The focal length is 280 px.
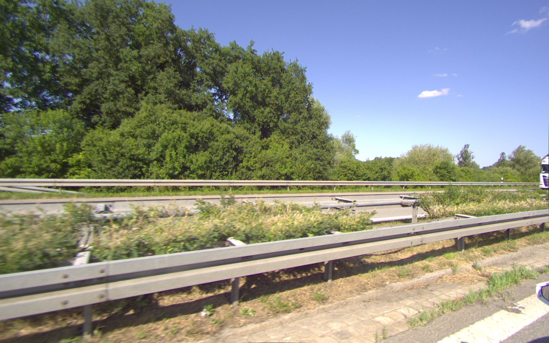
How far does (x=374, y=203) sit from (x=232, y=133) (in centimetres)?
1452

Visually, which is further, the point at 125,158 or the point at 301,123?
the point at 301,123

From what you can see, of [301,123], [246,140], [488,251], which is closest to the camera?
[488,251]

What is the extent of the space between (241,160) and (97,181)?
8.80 meters

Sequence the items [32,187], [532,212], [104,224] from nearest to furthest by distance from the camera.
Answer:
1. [104,224]
2. [532,212]
3. [32,187]

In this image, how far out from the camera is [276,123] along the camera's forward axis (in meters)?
25.8

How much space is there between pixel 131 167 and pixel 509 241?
669 inches

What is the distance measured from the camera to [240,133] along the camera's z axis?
2008 cm

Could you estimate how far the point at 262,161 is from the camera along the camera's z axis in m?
19.8

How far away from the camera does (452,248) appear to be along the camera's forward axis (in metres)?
5.29

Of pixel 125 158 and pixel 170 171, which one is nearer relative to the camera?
pixel 125 158

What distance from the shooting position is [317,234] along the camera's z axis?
10.4 ft

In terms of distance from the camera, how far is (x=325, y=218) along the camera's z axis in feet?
11.0

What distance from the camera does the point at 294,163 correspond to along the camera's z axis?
67.5ft

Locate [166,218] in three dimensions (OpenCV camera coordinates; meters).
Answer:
(-1.25, 0.50, 3.20)

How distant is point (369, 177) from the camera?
26870 millimetres

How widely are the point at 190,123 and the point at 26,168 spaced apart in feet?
27.9

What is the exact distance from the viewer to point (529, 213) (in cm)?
637

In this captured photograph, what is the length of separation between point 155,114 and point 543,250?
1884cm

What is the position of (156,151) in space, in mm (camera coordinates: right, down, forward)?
(-7168, -1269, 16767)

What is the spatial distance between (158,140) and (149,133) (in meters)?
0.95

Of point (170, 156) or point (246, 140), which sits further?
point (246, 140)

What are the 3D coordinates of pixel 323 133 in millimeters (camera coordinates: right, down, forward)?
(5061, -4204, 30563)
